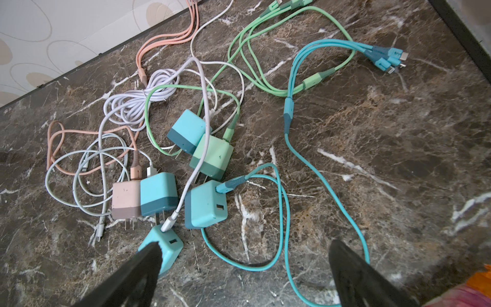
### Which border of the frame, left or right, lies furthest from the teal charger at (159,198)?
right

### Which edge of the image, right or left, is the gripper closer to than the plug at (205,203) is?
right

### Suppose the plug is slid to the left in the camera's view while the gripper stays still. Relative to the gripper, is the plug moving away from it or toward it?
away from it

